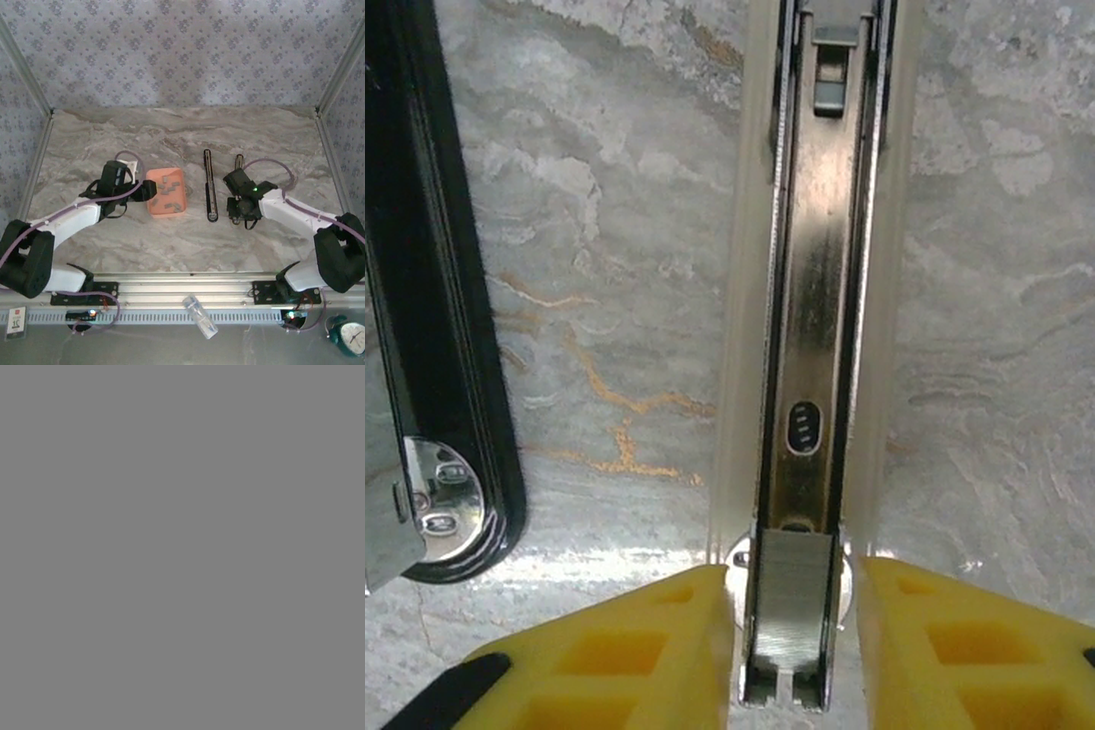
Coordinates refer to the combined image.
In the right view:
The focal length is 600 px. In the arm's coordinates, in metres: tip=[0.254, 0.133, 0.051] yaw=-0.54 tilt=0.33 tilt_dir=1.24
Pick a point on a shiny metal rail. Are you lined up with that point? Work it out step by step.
Shiny metal rail: pixel (810, 305)
Spot straight below the gripper: (799, 566)
Gap right in the image ≈ 0.002 m
Gap up in the image ≈ 0.045 m
Image right, in the arm's axes = (cos(yaw), sin(yaw)) = (cos(-0.54), sin(-0.54)) = (0.858, -0.514)
Image up, in the arm's axes = (-sin(yaw), cos(yaw)) = (0.514, 0.858)
Move = gap right × image right + gap up × image up = 0.002 × (0.858, -0.514) + 0.045 × (0.514, 0.858) = (0.025, 0.038) m
Target = tip + move = (0.254, 0.133) + (0.025, 0.038) = (0.279, 0.171) m
Distance to move = √(0.025² + 0.038²) = 0.045 m
Lined up (within 0.02 m)? 0.045 ≥ 0.02, so no
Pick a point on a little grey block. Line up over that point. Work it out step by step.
Little grey block: pixel (791, 602)
Spot straight below the gripper: (799, 566)
Gap right in the image ≈ -0.002 m
Gap up in the image ≈ -0.007 m
Image right, in the arm's axes = (cos(yaw), sin(yaw)) = (cos(-0.54), sin(-0.54)) = (0.858, -0.514)
Image up, in the arm's axes = (-sin(yaw), cos(yaw)) = (0.514, 0.858)
Move = gap right × image right + gap up × image up = -0.002 × (0.858, -0.514) + (-0.007) × (0.514, 0.858) = (-0.005, -0.005) m
Target = tip + move = (0.254, 0.133) + (-0.005, -0.005) = (0.249, 0.128) m
Distance to move = √((-0.005)² + (-0.005)²) = 0.007 m
Lined up to begin with (within 0.02 m)? 0.007 < 0.02, so yes
